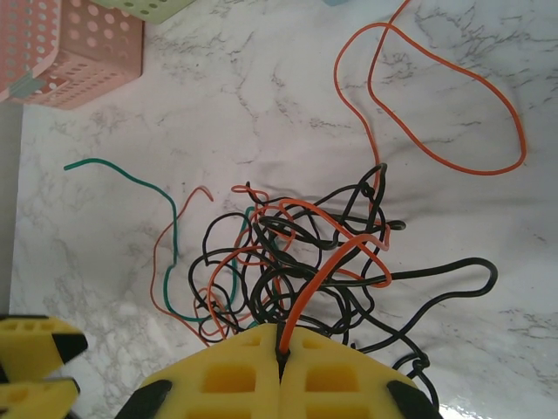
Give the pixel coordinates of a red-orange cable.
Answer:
[302,301]

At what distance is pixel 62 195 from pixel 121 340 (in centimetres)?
24.4

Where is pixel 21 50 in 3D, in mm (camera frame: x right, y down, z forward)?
(-331, -208, 439)

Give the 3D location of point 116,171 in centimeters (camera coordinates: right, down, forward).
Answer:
(-18.4, -4.6, 38.8)

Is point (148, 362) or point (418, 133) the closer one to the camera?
point (418, 133)

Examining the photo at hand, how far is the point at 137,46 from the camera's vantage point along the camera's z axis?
1.162 feet

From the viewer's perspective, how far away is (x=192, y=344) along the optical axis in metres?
0.29

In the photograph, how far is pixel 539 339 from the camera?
0.486ft

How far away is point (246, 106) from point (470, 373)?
0.22 metres

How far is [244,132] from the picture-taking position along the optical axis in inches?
10.44

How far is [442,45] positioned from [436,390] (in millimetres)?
177

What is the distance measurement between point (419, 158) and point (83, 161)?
0.42 metres

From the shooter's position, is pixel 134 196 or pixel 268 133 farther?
pixel 134 196

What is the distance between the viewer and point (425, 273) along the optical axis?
6.94 inches

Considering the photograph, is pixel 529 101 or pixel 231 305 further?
pixel 231 305

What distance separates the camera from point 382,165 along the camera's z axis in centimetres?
19.3

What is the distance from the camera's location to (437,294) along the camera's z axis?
0.17m

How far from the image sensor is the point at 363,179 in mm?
200
